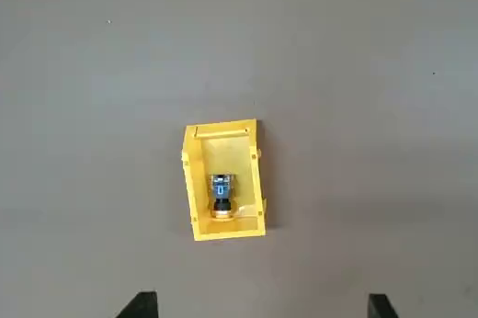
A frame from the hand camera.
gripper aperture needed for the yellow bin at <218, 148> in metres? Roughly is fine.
0.11 m.
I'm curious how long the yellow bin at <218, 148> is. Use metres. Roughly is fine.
0.18 m.
